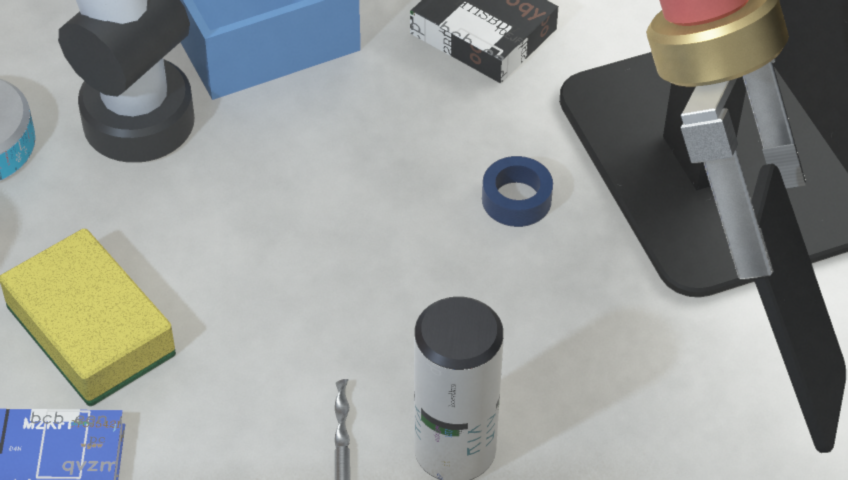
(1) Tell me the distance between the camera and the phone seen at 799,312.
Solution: 1.1 m
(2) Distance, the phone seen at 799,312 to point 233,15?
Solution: 0.6 m
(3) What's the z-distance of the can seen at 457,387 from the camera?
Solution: 1.1 m
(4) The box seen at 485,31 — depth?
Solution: 1.4 m
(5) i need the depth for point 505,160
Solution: 1.4 m
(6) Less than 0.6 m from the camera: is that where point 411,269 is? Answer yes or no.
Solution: No
